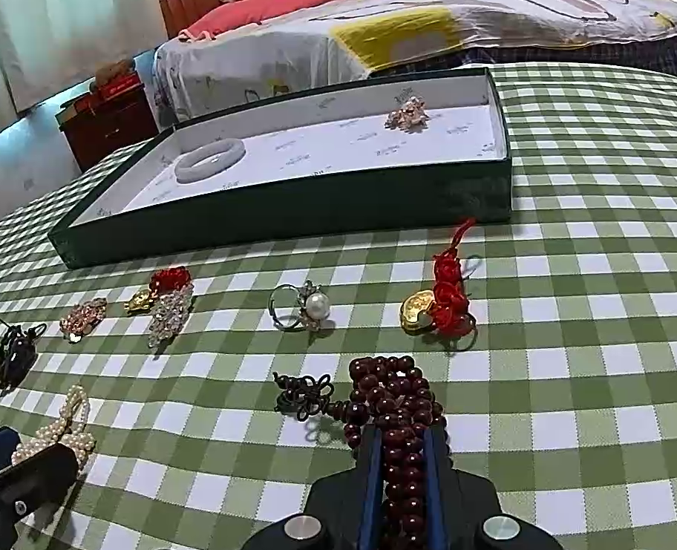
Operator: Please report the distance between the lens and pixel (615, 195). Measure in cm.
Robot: ~22.6 cm
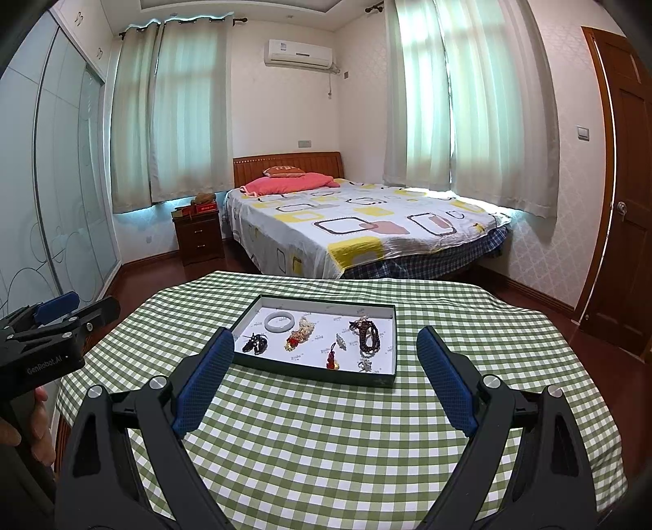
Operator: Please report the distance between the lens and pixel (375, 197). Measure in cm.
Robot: ~175.9 cm
